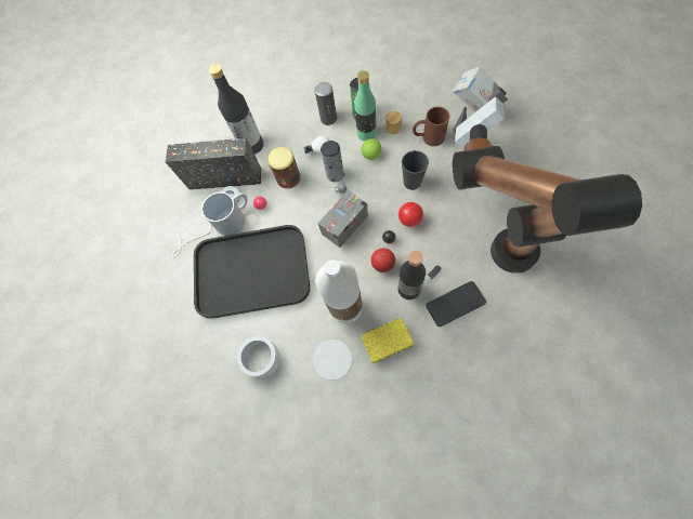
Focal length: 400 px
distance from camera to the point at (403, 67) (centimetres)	132.4
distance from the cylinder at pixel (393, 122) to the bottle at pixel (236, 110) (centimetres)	45.1
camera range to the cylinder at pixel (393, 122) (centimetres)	118.3
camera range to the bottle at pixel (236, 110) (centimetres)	107.4
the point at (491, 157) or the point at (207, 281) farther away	point at (207, 281)
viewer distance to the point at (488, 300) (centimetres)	102.1
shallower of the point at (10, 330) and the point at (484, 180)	point at (484, 180)
